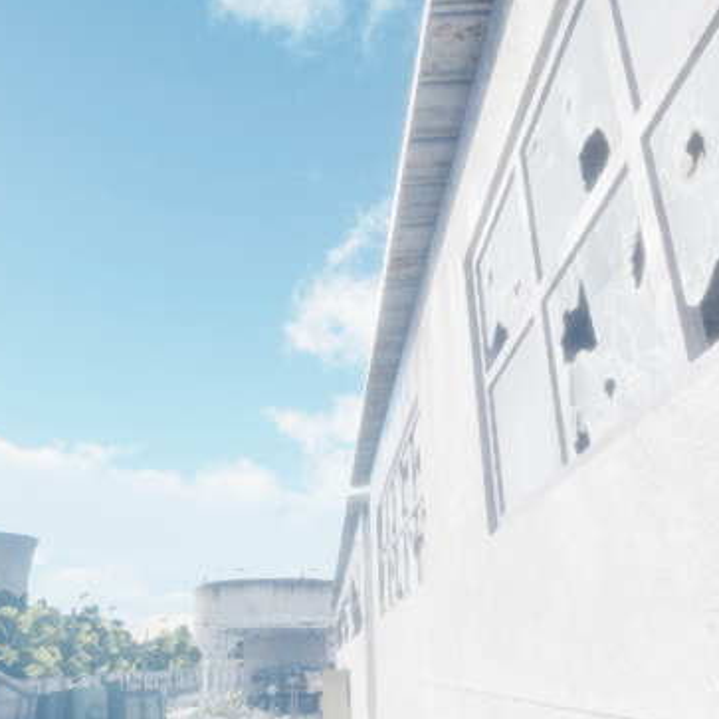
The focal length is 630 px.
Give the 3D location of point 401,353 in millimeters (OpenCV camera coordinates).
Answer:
(551, -17, 8421)

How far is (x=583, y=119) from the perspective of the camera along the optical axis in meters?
4.49

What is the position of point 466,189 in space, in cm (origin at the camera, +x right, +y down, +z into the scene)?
(79, -122, 490)

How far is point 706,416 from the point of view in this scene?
5.88 ft

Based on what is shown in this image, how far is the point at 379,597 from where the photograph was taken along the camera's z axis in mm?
11278

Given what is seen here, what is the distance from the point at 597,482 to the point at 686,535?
2.03 ft

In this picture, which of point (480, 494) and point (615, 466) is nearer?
point (615, 466)

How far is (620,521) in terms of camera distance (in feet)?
7.37

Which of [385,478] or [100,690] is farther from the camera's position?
[100,690]

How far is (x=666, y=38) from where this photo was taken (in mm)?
4656

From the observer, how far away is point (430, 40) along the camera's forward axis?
4.42 metres

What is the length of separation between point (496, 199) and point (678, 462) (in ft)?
8.97

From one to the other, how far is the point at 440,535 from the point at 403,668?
3.42 m

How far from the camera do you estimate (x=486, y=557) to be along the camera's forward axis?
404 centimetres

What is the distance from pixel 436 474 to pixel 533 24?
12.0 feet

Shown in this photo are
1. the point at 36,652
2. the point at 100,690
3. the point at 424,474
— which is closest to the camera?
the point at 424,474

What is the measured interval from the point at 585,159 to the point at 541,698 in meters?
4.37

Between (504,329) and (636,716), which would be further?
(504,329)

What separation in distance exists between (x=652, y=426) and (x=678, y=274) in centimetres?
51

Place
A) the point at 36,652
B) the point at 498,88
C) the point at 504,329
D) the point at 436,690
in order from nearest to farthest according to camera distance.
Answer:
the point at 498,88 < the point at 436,690 < the point at 504,329 < the point at 36,652

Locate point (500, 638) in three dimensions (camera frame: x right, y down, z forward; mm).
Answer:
(857, 1711, 3667)

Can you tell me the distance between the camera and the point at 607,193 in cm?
265

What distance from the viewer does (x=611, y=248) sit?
22.5 feet
